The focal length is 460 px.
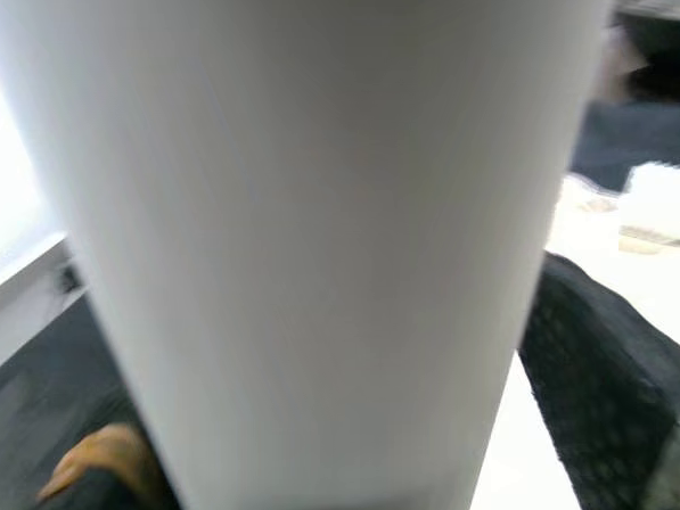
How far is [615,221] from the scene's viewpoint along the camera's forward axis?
261mm

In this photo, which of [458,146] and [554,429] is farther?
[554,429]

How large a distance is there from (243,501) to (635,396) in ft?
0.169

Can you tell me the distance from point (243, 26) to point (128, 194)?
0.060 ft

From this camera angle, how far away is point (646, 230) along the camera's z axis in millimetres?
254

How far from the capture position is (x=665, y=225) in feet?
0.830

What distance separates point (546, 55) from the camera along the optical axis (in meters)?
0.036

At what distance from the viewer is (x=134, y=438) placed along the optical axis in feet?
0.197

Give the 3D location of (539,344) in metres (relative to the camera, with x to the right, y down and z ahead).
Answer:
(0.032, 0.015, 0.073)

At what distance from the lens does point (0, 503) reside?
0.175 m

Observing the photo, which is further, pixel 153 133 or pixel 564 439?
pixel 564 439

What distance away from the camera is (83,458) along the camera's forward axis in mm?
57

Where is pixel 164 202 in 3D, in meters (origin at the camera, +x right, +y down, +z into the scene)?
(-0.015, -0.005, 0.040)

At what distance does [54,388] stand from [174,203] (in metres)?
0.221

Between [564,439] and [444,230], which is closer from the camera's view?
[444,230]

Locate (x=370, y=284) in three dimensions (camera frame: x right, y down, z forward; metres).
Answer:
(0.003, 0.003, 0.044)

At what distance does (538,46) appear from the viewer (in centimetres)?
3.5

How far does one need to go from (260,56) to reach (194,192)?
0.013 meters

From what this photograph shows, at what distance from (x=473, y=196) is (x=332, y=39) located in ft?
0.059

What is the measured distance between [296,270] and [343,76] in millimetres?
18

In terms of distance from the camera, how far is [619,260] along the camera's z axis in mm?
250
